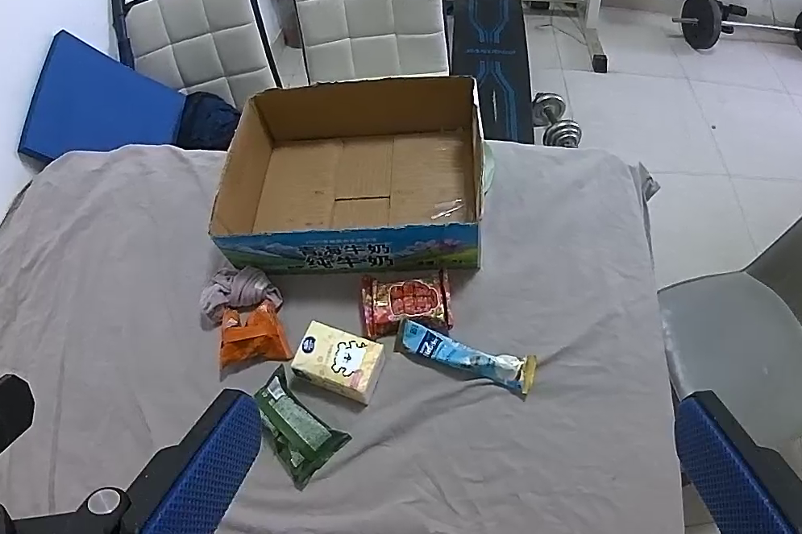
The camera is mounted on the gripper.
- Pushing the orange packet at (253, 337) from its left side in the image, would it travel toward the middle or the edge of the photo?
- the middle
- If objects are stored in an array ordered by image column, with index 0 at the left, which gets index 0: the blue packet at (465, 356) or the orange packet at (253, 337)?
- the orange packet
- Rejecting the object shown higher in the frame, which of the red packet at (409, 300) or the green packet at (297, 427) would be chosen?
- the green packet
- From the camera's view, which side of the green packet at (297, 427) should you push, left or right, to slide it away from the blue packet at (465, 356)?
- right
